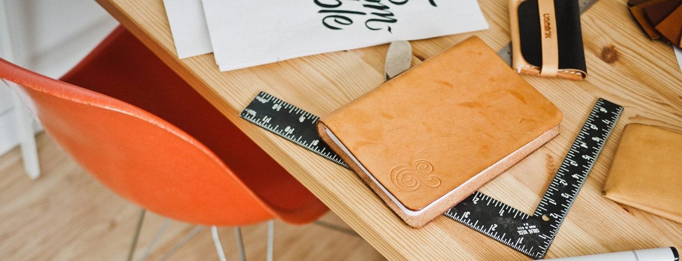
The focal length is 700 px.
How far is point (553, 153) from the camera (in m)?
0.684
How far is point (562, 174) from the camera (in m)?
0.669
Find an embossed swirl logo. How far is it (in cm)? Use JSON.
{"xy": [414, 175], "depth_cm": 61.6}
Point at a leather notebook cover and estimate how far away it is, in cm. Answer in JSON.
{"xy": [440, 129], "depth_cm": 64.2}
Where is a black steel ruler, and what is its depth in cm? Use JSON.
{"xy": [288, 124], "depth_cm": 68.0}
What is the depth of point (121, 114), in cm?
58.6
